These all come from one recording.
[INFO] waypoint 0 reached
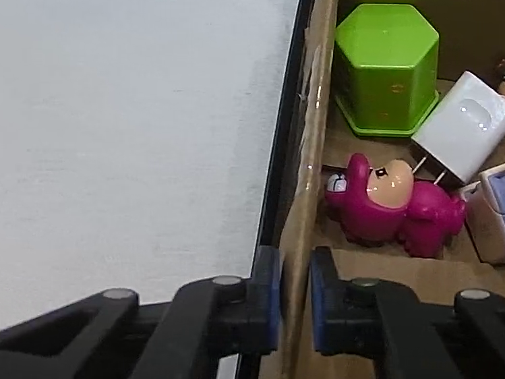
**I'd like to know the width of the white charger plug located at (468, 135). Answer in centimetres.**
approximately 3.8 centimetres

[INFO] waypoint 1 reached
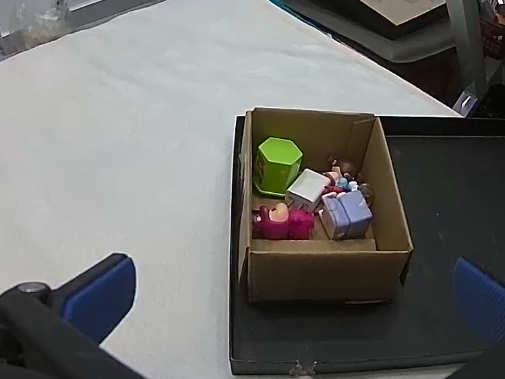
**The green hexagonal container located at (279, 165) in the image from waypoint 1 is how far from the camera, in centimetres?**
approximately 57.5 centimetres

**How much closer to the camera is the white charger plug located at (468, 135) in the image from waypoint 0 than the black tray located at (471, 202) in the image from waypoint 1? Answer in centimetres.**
38.9 centimetres

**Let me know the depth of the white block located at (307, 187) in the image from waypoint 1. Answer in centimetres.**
approximately 59.4 centimetres

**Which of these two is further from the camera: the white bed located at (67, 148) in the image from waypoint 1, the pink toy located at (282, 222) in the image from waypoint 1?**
the white bed

